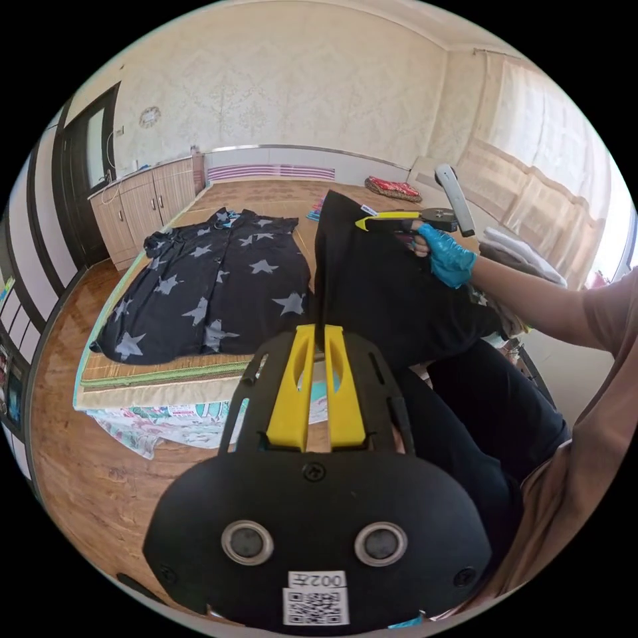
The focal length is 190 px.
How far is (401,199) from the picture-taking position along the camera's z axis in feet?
5.637

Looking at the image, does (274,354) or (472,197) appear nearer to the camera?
(274,354)

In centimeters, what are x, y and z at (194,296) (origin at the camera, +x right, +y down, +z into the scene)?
(-30.2, -6.7, 37.9)

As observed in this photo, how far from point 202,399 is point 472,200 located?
249.2cm

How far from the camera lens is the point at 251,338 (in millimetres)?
333

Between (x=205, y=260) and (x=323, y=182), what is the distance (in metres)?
1.822

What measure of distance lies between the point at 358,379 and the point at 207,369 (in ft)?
0.965

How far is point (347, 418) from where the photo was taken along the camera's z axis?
68 mm

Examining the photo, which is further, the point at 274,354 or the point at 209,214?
the point at 209,214

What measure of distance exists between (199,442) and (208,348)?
0.305m

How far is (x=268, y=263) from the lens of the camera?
50.2 cm

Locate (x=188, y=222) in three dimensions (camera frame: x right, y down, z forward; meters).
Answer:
(-0.681, -0.514, 0.724)

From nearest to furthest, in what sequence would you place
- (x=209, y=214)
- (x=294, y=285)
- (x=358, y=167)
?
(x=294, y=285) → (x=209, y=214) → (x=358, y=167)

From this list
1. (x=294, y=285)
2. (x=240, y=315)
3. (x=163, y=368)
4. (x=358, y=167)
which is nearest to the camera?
(x=163, y=368)

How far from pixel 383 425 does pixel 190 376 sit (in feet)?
1.065

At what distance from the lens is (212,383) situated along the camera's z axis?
0.270 metres

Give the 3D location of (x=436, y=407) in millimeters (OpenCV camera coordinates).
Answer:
(175, 127, 244)

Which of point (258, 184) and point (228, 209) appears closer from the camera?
point (228, 209)

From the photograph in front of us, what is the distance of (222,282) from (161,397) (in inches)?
11.54

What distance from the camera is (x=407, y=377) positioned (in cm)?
29.1

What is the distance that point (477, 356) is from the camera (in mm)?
324

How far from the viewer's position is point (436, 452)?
0.617 feet

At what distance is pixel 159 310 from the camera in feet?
1.125
